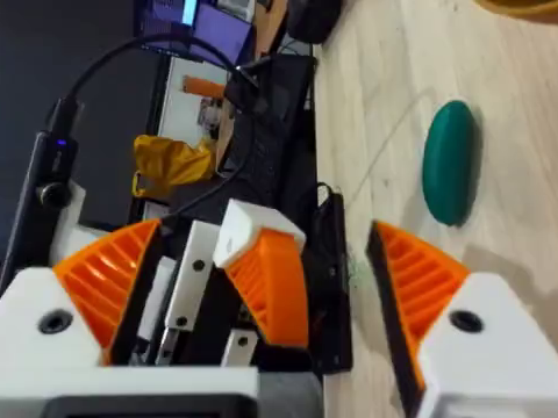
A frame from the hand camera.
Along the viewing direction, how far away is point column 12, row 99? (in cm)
169.5 centimetres
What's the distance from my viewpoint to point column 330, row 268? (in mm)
465 millimetres
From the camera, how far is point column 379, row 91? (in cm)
45.5 centimetres
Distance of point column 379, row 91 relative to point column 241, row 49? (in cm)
110.9 centimetres
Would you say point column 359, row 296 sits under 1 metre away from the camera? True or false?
true
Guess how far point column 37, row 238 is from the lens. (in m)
0.296 metres
